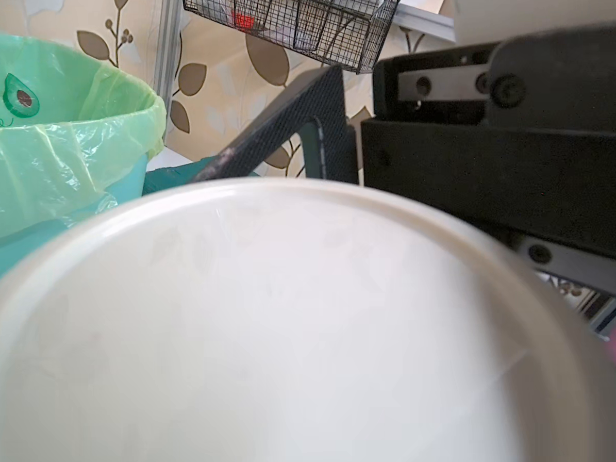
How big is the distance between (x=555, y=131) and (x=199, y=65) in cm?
85.9

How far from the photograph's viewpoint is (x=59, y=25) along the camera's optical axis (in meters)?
0.549

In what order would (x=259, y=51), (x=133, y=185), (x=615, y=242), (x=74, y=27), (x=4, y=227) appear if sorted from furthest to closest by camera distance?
1. (x=259, y=51)
2. (x=74, y=27)
3. (x=133, y=185)
4. (x=4, y=227)
5. (x=615, y=242)

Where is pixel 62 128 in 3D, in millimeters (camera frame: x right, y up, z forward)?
(-156, 61, 199)

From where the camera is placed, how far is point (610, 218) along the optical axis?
0.310 ft

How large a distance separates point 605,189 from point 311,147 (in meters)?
0.089

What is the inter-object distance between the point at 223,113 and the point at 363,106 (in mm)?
343

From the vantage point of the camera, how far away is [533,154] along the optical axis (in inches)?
3.98

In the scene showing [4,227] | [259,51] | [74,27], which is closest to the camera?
[4,227]

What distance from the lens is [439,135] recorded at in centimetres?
12.0

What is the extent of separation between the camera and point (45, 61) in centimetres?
33.2

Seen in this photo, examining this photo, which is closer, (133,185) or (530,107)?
(530,107)

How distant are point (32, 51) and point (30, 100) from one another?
0.049m

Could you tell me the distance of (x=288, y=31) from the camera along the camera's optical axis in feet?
1.966

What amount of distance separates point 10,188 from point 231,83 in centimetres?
67.8

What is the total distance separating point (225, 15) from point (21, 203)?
1.678 feet

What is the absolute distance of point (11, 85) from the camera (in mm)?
323

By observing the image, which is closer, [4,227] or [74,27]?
[4,227]

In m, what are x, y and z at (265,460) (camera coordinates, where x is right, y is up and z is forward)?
(-0.006, -0.028, 0.046)

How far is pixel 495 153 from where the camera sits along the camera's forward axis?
10.9cm

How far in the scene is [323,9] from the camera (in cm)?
58.3

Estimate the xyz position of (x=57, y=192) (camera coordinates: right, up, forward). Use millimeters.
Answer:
(-160, 23, 202)
